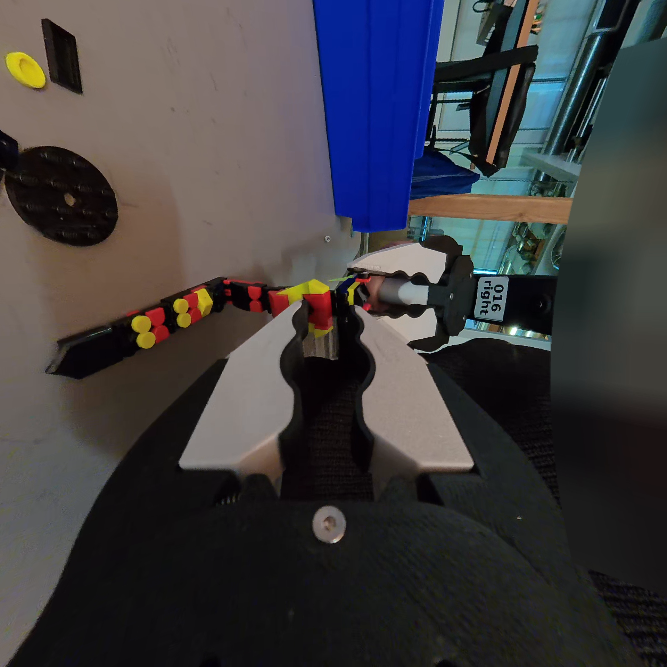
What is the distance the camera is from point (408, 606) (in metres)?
0.041

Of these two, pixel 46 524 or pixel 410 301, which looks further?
pixel 410 301

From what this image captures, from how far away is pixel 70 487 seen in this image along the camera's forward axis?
11.9 cm

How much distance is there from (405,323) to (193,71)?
18.7 centimetres

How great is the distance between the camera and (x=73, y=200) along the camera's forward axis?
103 millimetres

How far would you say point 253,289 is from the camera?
0.535ft

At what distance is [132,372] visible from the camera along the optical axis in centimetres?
13.8

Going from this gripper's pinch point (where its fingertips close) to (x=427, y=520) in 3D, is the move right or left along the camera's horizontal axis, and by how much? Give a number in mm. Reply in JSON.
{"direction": "right", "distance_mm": 17}

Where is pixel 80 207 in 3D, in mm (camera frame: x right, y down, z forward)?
(-93, -46, 103)

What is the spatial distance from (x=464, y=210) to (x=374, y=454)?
2.882 metres

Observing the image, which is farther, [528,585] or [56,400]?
[56,400]

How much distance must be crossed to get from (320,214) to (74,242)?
0.279m

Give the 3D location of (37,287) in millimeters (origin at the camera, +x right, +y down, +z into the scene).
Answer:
(-103, -16, 98)

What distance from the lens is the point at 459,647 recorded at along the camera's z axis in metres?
0.038

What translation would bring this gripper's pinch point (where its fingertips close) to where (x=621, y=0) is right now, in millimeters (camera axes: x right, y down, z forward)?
(3882, -4477, 3622)

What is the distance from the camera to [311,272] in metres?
0.351

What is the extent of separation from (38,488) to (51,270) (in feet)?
0.274

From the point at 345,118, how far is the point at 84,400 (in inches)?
13.41

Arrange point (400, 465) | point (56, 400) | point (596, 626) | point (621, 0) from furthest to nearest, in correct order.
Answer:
1. point (621, 0)
2. point (56, 400)
3. point (400, 465)
4. point (596, 626)

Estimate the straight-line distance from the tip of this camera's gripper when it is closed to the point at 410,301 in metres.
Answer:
0.121

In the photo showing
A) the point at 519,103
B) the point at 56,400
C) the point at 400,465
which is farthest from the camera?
the point at 519,103

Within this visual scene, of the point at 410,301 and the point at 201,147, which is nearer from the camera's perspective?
the point at 201,147

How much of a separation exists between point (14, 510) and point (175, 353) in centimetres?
8.4

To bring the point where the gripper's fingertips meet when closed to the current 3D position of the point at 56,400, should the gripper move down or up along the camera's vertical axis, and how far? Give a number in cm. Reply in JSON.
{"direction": "down", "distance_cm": 4.0}

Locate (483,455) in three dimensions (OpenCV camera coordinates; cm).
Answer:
(3.5, 2.9, 6.6)

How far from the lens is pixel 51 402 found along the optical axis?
0.107 meters

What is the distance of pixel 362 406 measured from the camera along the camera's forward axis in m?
0.078
